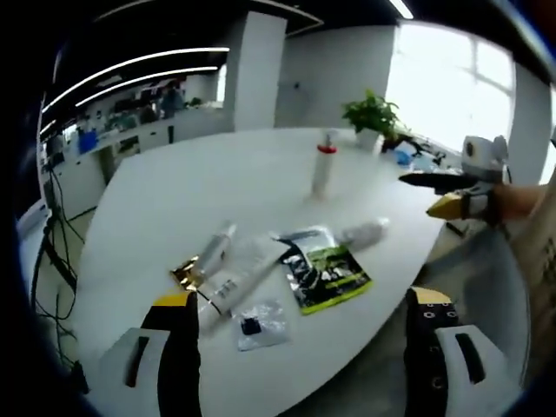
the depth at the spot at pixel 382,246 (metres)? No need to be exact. The camera is 0.33 m from the spot at pixel 382,246.
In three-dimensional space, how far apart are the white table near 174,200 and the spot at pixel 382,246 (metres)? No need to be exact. I'd say 0.48 m.
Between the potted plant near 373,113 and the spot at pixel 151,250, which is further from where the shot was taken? The potted plant near 373,113 is further away.
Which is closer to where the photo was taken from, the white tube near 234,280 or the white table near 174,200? The white tube is closer.
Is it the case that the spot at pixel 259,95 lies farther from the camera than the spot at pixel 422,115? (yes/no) yes
